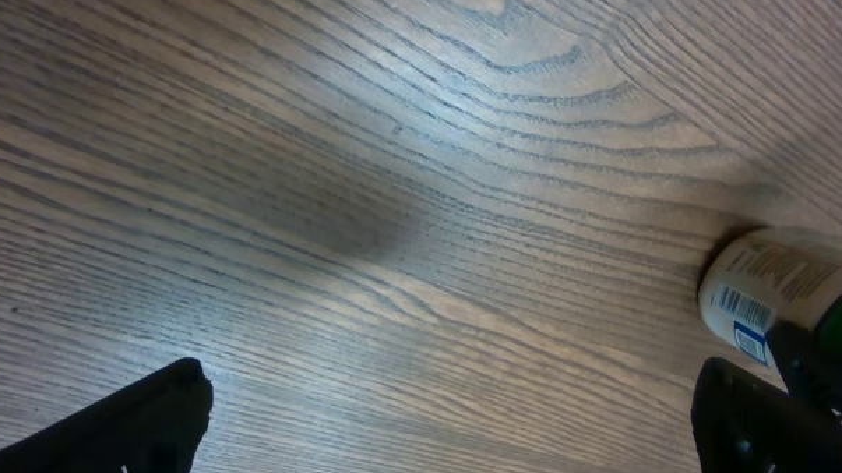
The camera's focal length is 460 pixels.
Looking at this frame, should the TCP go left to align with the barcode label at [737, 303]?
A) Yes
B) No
B)
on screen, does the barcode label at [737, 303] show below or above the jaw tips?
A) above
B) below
A)
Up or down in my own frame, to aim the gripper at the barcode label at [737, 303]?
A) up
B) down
B)
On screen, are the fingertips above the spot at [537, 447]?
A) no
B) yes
B)
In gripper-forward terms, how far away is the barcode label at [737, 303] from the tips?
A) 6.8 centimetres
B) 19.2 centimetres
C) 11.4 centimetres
C)
